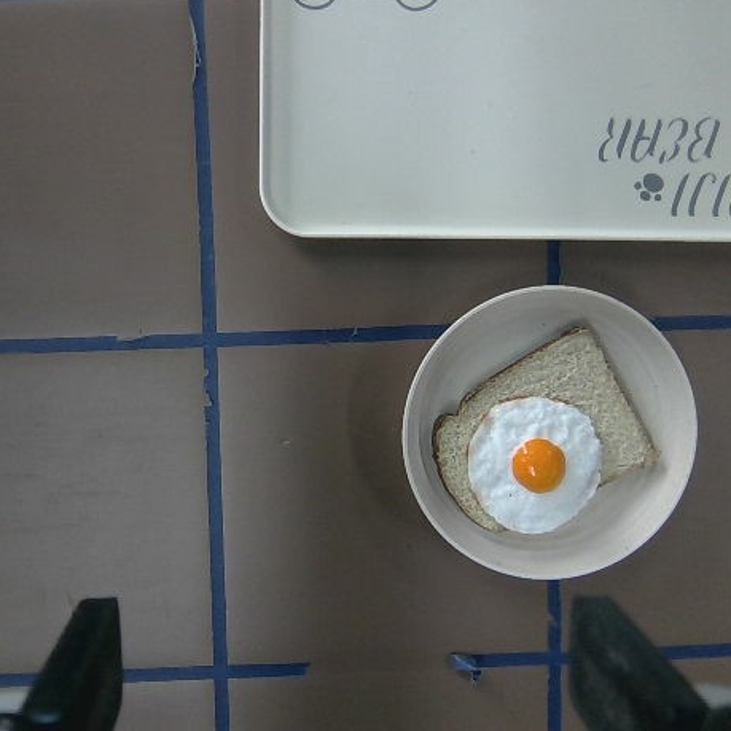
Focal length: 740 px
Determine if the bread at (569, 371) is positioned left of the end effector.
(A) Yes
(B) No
(B)
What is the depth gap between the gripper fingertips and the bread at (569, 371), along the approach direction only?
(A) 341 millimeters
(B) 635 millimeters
(A)
